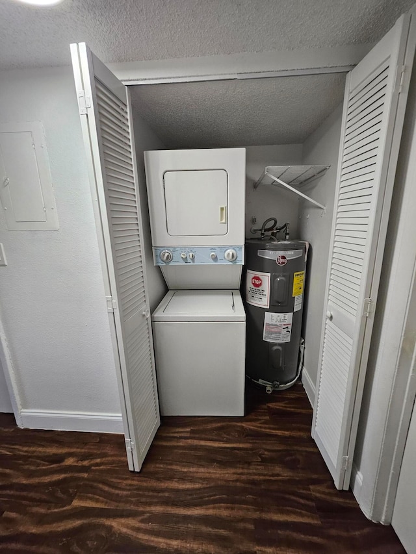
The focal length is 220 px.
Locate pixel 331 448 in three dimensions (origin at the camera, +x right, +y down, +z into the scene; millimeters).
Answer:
(759, 1057, 1354)

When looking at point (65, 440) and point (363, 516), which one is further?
point (65, 440)

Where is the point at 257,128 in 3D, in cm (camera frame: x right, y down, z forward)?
(42, -126, 188)

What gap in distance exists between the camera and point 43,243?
1.45 meters

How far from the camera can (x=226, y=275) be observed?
76.5 inches

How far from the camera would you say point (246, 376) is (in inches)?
87.6

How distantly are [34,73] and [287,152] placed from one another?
2.09 meters

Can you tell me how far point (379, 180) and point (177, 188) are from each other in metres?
1.18

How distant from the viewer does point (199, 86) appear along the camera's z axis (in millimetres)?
1262

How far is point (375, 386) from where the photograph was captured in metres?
1.11

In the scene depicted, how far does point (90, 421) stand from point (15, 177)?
1.80 m

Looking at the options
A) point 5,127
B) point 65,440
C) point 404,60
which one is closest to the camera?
point 404,60

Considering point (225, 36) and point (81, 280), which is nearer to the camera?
point (225, 36)

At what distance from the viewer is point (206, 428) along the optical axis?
1716 mm

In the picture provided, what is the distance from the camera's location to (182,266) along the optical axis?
1.88 m

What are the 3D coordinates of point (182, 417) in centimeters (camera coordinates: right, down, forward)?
(-21, 117, 182)

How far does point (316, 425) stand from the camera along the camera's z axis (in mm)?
1555

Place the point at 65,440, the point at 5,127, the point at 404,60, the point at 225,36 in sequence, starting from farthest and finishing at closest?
the point at 65,440 > the point at 5,127 > the point at 225,36 > the point at 404,60

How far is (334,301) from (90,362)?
1733 mm

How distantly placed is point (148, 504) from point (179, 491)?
177 millimetres

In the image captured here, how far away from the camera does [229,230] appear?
1664 mm

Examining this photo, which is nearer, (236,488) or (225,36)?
(225,36)

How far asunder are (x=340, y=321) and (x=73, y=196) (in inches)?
70.0
